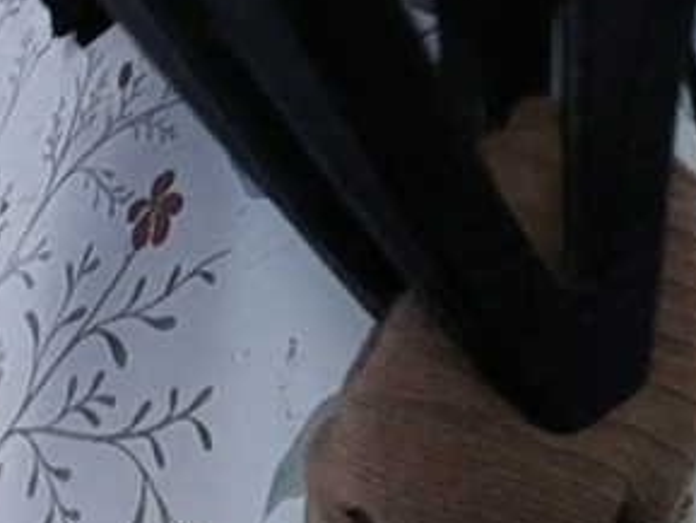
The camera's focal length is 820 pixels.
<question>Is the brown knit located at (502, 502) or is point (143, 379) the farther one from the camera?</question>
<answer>point (143, 379)</answer>
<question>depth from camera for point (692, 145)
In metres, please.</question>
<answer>0.128 metres</answer>
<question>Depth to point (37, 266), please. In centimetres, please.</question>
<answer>20.7 centimetres</answer>
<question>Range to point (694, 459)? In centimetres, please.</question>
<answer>9.4 centimetres</answer>
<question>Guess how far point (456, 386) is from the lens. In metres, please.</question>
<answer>0.089 metres</answer>
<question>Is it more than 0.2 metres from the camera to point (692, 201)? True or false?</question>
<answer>false</answer>
